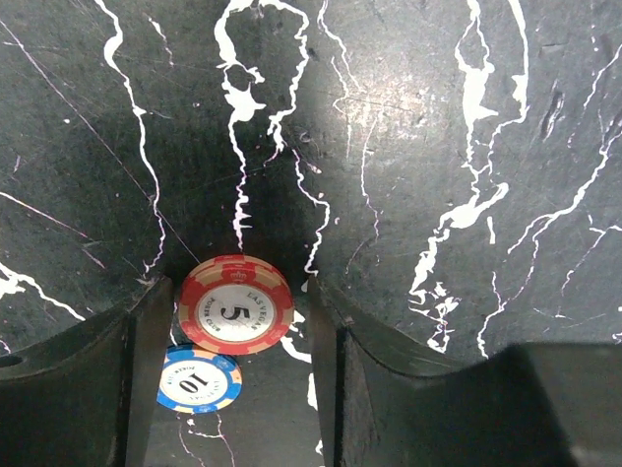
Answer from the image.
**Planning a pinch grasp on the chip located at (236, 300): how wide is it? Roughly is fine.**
Close to 4 cm.

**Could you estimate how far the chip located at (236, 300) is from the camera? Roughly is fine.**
The camera is 14 cm from the chip located at (236, 300).

